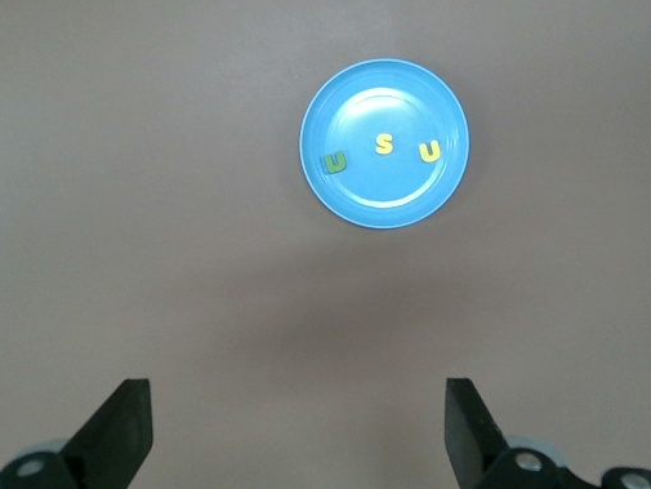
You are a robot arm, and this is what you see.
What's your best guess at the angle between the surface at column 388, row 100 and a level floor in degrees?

3°.

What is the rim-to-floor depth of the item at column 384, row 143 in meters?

0.017 m.

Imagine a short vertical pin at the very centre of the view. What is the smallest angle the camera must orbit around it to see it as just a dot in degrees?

12°.

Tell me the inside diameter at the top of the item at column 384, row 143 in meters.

0.185 m.

